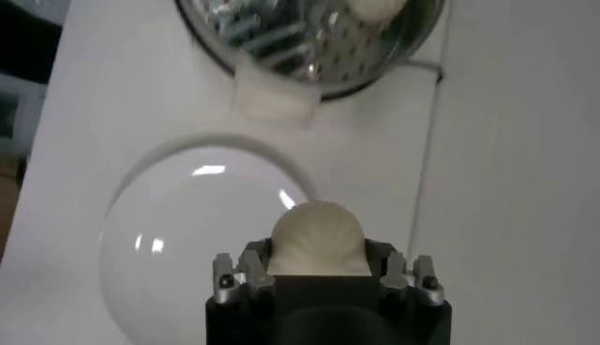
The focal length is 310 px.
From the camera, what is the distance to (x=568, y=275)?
0.652 meters

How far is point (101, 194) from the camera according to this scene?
0.436 m

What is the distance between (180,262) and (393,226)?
36.2 cm

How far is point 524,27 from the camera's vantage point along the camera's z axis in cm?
63.0

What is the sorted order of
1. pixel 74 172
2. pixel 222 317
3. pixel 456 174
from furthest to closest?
pixel 456 174 → pixel 74 172 → pixel 222 317

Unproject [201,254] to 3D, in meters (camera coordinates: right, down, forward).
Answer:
(-0.156, 0.123, 0.467)

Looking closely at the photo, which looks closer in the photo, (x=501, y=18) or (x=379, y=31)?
(x=379, y=31)

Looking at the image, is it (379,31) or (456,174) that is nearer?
(379,31)

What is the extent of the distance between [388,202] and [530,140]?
0.348 metres

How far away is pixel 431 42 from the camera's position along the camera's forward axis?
578 mm

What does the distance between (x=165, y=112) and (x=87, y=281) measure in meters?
0.266

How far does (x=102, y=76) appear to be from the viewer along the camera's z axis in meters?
0.440

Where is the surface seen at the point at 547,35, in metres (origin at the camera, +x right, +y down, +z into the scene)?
(0.517, -0.293, 0.644)

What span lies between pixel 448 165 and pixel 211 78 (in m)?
0.447

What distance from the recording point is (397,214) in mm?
556

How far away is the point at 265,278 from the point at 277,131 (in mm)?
371

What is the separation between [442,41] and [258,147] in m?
0.406

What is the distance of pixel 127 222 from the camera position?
0.440m

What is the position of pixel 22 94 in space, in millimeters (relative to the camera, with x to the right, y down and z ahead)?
(-747, -211, 809)

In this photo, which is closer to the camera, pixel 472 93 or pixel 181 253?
pixel 181 253

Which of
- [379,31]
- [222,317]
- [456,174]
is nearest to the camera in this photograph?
[222,317]

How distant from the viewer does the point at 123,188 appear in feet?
1.459

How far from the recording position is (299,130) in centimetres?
51.0
